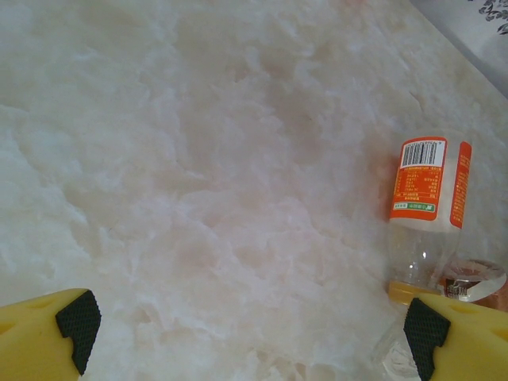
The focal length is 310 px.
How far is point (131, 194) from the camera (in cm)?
22.4
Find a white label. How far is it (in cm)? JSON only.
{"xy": [424, 152], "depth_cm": 27.4}
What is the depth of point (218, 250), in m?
0.240
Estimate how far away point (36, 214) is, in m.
0.200
